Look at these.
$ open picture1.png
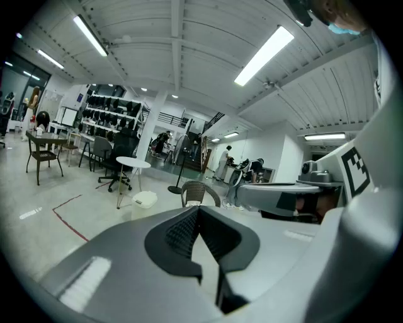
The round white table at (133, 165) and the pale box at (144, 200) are 0.49 m apart.
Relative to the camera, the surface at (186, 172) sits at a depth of 3.60 m.
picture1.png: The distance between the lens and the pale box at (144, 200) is 0.85 m.
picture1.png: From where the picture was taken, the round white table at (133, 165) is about 1.05 m away.
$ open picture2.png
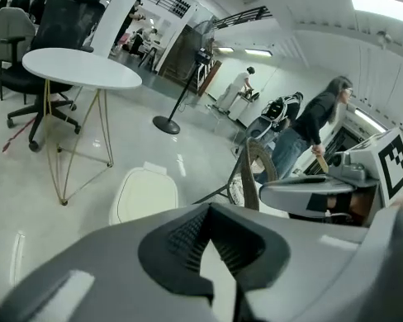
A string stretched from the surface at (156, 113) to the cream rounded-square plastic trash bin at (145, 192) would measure 1.68 m.
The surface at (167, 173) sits 1.09 m from the camera.
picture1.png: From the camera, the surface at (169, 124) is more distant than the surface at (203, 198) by 5.37 m.
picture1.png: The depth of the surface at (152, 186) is 2.11 m.
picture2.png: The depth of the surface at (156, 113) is 1.78 m.
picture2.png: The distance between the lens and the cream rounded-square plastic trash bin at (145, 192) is 0.42 m.
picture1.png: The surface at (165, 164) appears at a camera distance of 3.75 m.
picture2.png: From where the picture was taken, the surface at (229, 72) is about 4.40 m away.
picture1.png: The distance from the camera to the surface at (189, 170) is 4.24 m.
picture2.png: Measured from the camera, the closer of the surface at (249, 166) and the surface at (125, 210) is the surface at (125, 210).
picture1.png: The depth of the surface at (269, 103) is 1.94 m.
